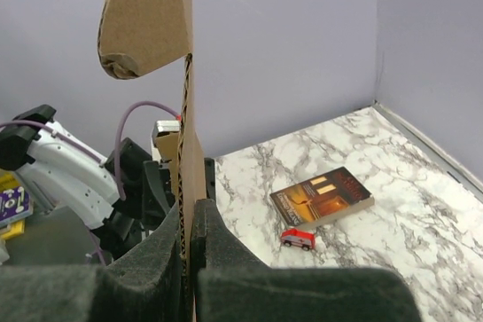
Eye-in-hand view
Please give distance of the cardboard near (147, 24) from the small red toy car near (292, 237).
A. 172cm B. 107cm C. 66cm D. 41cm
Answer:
C
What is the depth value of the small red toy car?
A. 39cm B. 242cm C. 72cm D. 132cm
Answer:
C
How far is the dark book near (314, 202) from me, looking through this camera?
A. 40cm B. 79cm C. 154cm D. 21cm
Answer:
B
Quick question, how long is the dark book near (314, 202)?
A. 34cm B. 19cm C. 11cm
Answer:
B
